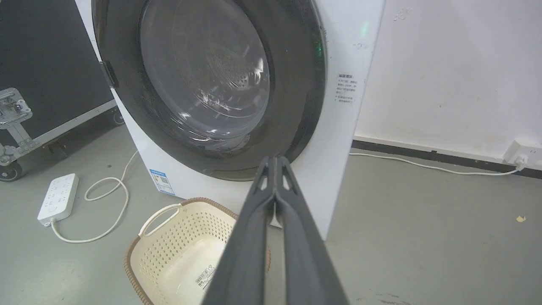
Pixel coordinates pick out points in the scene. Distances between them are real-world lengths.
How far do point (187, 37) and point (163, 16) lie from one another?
0.056 meters

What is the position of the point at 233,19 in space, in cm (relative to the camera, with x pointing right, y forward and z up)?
(-6.0, 35.3, 22.4)

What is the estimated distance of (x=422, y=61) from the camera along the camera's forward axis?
2.345 feet

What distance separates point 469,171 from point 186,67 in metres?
1.122

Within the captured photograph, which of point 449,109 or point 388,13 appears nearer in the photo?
point 388,13

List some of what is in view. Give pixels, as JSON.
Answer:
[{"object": "wall socket", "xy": [519, 152]}]

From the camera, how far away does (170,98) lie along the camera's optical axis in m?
0.508

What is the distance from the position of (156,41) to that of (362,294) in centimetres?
76.5

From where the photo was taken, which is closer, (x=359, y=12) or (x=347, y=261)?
(x=359, y=12)

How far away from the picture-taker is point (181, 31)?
0.413 m

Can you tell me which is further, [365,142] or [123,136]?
[123,136]

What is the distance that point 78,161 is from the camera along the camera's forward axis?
1.001 m

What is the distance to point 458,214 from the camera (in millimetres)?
676

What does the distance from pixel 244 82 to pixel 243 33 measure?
92 mm

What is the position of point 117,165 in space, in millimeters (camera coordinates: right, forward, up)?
(-707, 955, -73)

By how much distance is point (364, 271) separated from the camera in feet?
1.814

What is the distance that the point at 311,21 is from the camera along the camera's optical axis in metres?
0.265

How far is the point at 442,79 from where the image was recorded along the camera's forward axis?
724 mm
